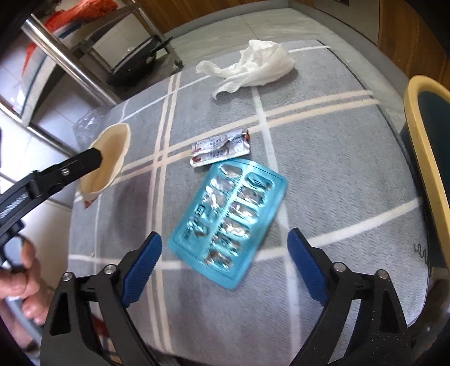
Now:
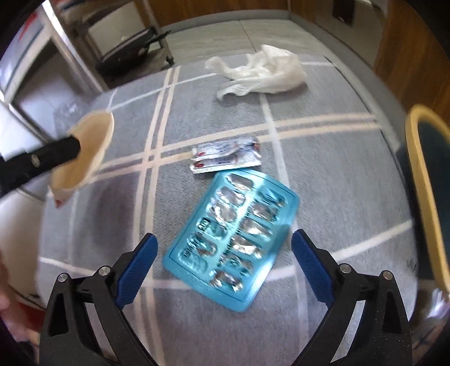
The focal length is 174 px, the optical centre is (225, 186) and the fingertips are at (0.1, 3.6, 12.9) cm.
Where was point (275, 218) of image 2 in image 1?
[262, 201]
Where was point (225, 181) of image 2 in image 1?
[219, 171]
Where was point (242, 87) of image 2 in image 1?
[233, 84]
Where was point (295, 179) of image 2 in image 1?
[284, 163]
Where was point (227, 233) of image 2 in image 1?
[218, 216]
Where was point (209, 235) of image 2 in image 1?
[204, 219]
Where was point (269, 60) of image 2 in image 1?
[255, 54]
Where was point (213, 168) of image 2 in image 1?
[208, 161]
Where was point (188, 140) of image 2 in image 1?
[189, 139]
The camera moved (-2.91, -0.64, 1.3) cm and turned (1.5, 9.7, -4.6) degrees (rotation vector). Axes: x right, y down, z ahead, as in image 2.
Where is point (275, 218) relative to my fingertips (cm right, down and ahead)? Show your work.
Same point in image 1: (262, 201)
Lens distortion: small
Corrected for the turn = (262, 201) rotated by (-1.5, -9.7, 4.6) degrees = (231, 207)
Disparity in x = 231 − 275 = -44 px
Pixels from centre = 231 − 225 = 6 px
Depth = (focal length × move right − pixels from centre × move ahead) ÷ disparity = (174 × (-2.91) − 6 × 1.3) ÷ (-44) = (-506.34 − 7.8) ÷ (-44) = -514.14 ÷ (-44) = 11.7 cm
Right of the camera ≈ 3.5 cm
Down from the camera ≈ 2.3 cm
Offset = (right, down, depth) − fingertips = (3.5, 2.3, 11.7) − (0.1, 3.6, 12.9) = (3.4, -1.3, -1.2) cm
Between the fingers? maybe
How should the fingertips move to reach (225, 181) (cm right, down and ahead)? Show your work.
Same point in image 1: (219, 171)
Lens distortion: small
Corrected for the turn = (219, 171) rotated by (-1.5, -9.7, 4.6) degrees = (190, 174)
Disparity in x = 190 − 225 = -35 px
Pixels from centre = 190 − 225 = -35 px
Depth = (focal length × move right − pixels from centre × move ahead) ÷ disparity = (174 × (-2.91) − (-35) × 1.3) ÷ (-35) = (-506.34 − (-45.5)) ÷ (-35) = -460.84 ÷ (-35) = 13.2 cm
Right of the camera = (x − centre x) × depth ÷ focal length = (225 − 225) × 13.2 ÷ 174 = 0.0 cm
Down from the camera = (y − centre y) × depth ÷ focal length = (181 − 186) × 13.2 ÷ 174 = -0.4 cm
Offset = (right, down, depth) − fingertips = (0.0, -0.4, 13.2) − (0.1, 3.6, 12.9) = (-0.1, -4.0, 0.3) cm
Between the fingers? no
